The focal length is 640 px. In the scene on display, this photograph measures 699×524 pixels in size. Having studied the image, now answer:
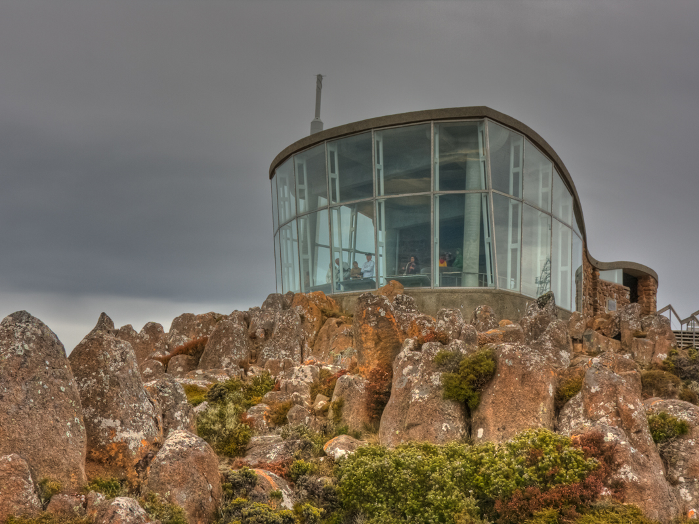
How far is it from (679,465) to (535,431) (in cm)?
277

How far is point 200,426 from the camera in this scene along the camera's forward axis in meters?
15.1

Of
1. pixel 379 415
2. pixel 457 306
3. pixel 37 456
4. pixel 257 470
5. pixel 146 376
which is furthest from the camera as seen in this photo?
pixel 457 306

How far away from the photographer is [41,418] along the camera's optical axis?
32.9 feet

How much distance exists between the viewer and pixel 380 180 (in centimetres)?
2999

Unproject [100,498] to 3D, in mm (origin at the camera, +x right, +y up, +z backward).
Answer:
(-3765, -3577, -9632)

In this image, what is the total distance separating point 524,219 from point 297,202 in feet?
37.6

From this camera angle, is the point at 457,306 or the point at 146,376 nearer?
the point at 146,376

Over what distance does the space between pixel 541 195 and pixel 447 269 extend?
7308 millimetres

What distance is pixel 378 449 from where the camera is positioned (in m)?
12.7

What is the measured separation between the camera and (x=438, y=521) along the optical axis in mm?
10911

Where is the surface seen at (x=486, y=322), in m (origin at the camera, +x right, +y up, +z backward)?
(5.09, -2.25, -23.97)

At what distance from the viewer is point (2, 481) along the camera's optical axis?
9.13 m

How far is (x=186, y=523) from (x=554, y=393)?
8.28m

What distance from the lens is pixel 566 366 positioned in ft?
61.9

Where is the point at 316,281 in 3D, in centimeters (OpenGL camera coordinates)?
(-165, -99, -3217)

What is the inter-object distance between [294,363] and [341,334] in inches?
92.5

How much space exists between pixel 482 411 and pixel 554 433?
104 inches

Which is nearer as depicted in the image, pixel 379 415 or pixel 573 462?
pixel 573 462

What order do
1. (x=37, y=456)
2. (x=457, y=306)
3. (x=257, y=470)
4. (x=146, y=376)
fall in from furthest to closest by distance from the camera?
1. (x=457, y=306)
2. (x=146, y=376)
3. (x=257, y=470)
4. (x=37, y=456)

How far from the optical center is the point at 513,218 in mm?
30116

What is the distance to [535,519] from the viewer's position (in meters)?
10.1

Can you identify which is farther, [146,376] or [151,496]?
[146,376]
